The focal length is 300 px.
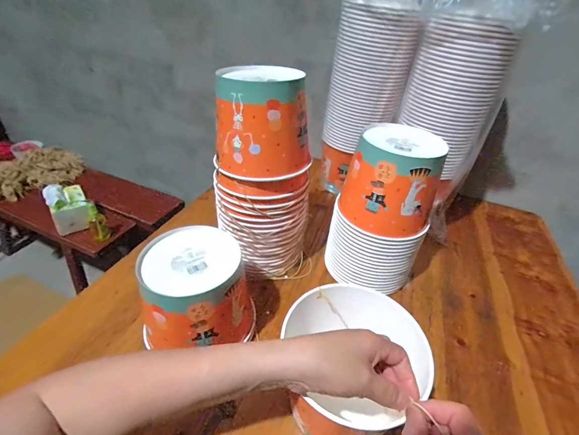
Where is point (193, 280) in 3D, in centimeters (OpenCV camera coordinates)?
(-12.0, 7.9, 38.3)

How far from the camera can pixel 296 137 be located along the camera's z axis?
446mm

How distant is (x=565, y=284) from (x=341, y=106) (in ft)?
1.94

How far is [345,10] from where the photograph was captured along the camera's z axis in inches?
23.40

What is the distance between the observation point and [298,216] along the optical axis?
0.53 metres

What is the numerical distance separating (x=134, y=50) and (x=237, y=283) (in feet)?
3.62

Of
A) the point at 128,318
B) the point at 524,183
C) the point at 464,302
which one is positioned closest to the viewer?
the point at 128,318

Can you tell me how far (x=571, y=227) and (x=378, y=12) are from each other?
77.3 centimetres

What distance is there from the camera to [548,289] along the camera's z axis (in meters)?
0.59

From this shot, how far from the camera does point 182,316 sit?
0.37 m

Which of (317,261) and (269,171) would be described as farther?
(317,261)

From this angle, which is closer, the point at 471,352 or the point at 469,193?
the point at 471,352

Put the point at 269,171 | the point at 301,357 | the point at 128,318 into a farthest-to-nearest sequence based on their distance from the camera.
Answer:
the point at 128,318 → the point at 269,171 → the point at 301,357

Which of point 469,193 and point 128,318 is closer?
point 128,318

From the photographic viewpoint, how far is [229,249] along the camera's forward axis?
0.42 metres

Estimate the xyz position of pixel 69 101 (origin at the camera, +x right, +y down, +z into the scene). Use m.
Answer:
(-0.763, -0.402, 1.074)

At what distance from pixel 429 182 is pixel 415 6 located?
0.34 meters

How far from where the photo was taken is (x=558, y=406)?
0.41m

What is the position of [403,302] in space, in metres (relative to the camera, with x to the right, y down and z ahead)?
(0.206, 0.153, 0.542)

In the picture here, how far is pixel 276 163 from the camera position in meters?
0.45

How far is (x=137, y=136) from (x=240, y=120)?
1.11 meters

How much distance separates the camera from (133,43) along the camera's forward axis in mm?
1088

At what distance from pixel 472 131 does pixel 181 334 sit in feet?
2.05
